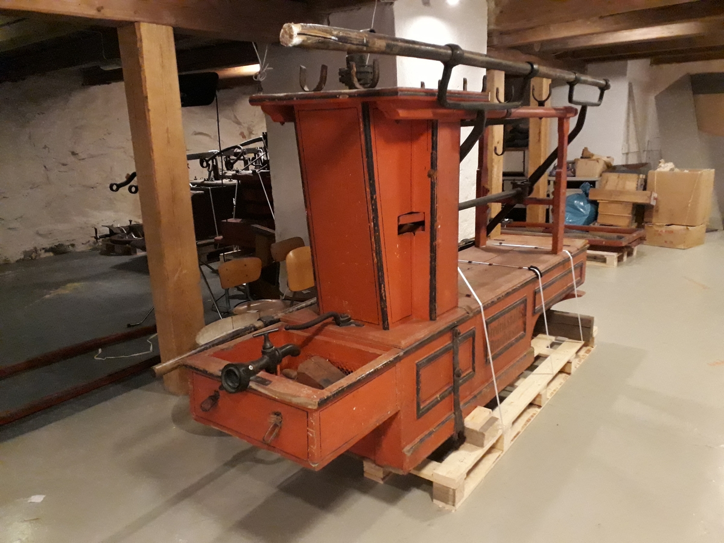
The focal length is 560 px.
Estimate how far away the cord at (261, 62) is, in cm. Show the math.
Endpoints: (254, 42), (254, 80)
Actual size ~ 25.0 cm
Size in pixels = 80 - 42 = 38 px
Distance from the camera = focal length * actual size / size in pixels = 560 * 25.0 / 38 = 368.4 cm
